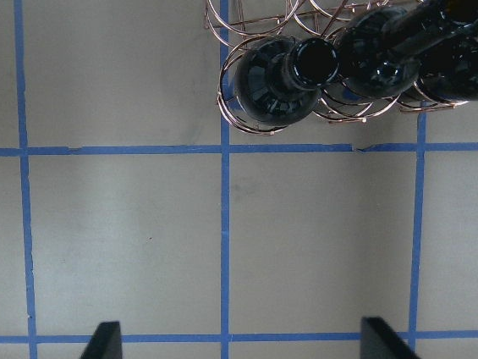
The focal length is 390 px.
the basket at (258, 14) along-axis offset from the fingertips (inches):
12.7
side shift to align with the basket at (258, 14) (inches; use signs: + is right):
1.8
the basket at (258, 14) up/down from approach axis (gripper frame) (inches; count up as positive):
9.0
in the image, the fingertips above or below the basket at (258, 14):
below
